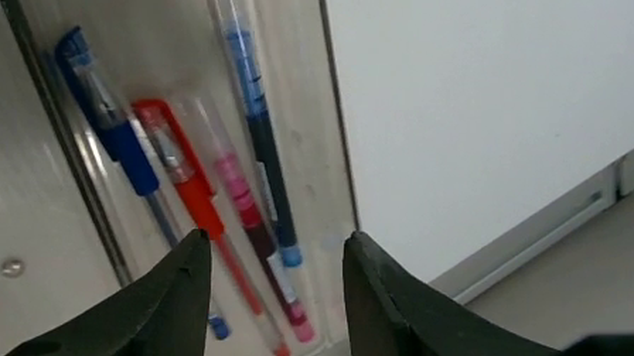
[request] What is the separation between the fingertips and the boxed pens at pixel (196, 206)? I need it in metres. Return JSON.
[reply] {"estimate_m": 0.085}
